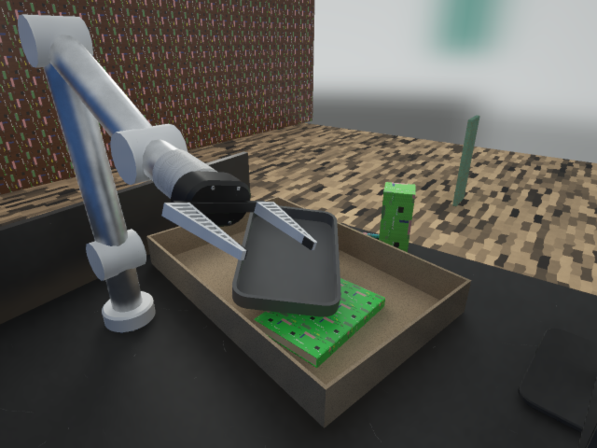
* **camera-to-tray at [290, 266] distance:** 33.0 inches
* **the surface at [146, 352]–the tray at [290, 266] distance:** 12.6 inches
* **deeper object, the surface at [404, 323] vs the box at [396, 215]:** The box at [396, 215]
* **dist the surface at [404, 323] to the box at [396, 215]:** 10.8 inches
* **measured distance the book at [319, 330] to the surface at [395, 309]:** 7.3 inches
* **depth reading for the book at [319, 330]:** 27.8 inches
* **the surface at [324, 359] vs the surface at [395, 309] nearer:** The surface at [324, 359]
